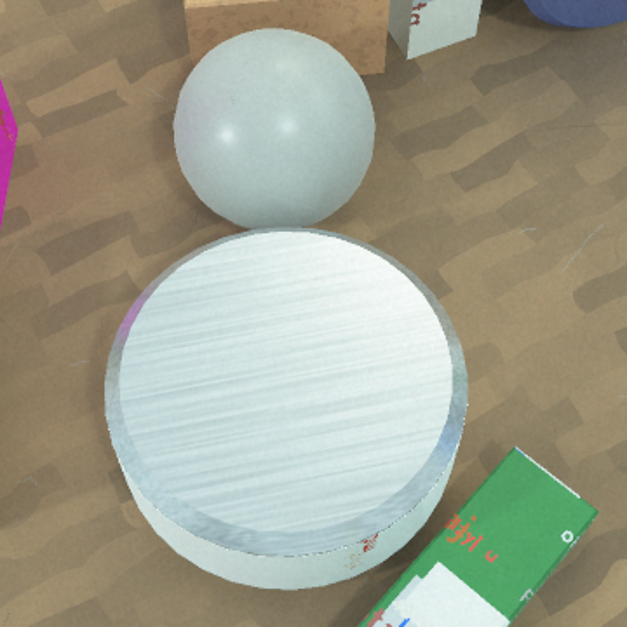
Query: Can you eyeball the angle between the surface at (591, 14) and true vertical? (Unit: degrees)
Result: 0 degrees.
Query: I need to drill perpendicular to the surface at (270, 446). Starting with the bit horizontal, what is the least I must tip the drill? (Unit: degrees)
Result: 90 degrees.
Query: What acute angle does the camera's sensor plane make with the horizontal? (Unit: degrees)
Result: 29 degrees.
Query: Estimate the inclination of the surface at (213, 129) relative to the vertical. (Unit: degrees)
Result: 41 degrees.
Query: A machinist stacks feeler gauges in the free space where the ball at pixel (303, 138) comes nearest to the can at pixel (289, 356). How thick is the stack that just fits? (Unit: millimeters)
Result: 6 millimeters.
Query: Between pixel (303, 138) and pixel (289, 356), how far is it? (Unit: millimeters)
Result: 56 millimeters.
